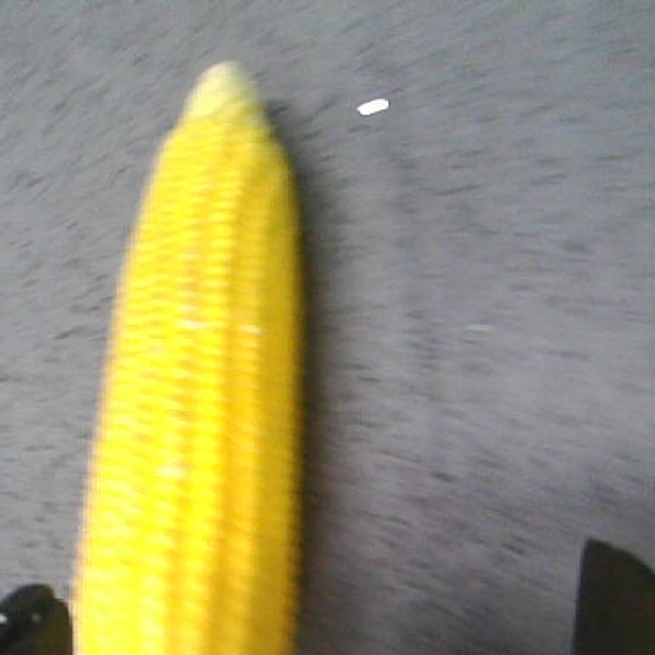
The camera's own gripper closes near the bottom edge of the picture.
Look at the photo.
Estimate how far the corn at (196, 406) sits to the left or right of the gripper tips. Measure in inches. My estimate is 1.2 in left.
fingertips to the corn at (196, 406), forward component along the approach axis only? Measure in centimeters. 8.8 cm forward.
